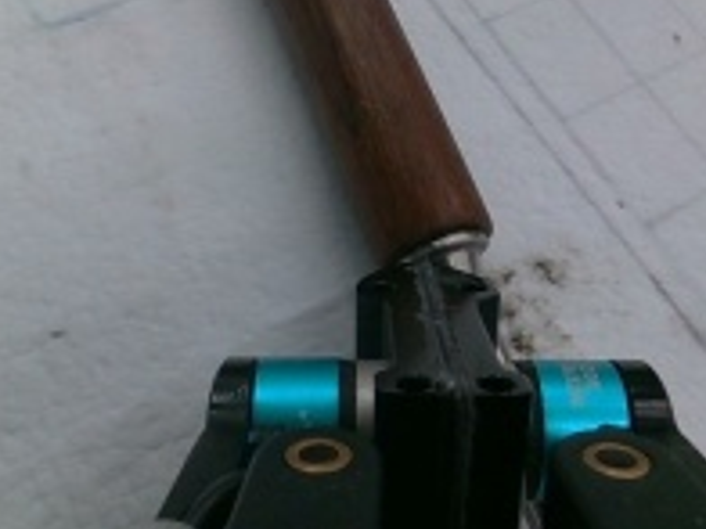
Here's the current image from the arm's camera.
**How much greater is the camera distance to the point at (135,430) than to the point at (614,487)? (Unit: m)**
0.036 m.

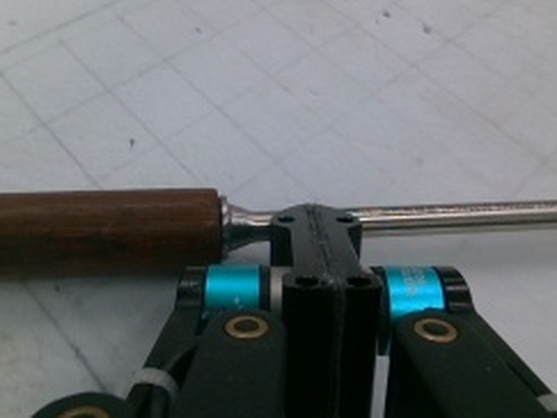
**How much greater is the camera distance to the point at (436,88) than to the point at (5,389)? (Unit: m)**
0.060 m.

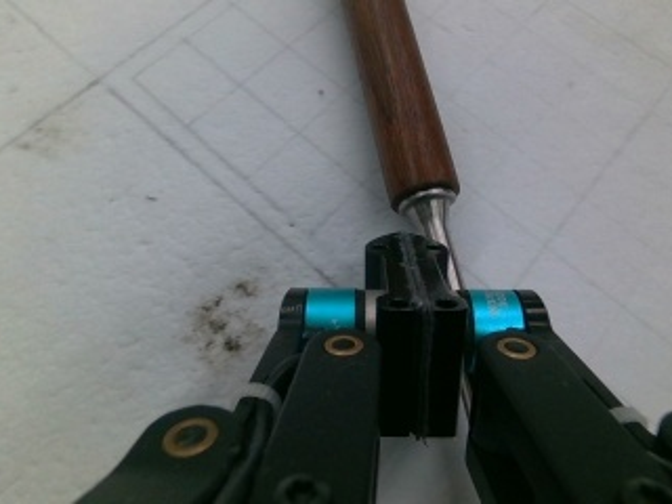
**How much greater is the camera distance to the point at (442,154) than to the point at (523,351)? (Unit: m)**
0.029 m.

